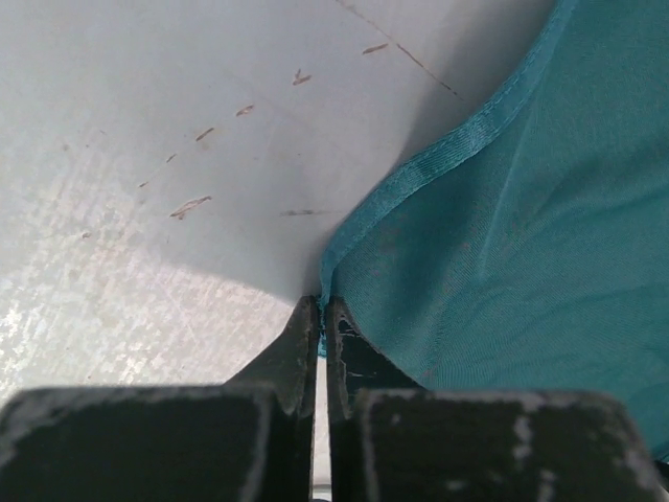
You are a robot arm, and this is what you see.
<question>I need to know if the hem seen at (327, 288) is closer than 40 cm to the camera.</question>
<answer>Yes</answer>
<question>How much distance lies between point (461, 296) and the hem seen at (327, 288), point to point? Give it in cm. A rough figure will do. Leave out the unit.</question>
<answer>6</answer>
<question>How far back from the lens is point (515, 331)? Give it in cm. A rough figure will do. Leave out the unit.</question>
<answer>21</answer>
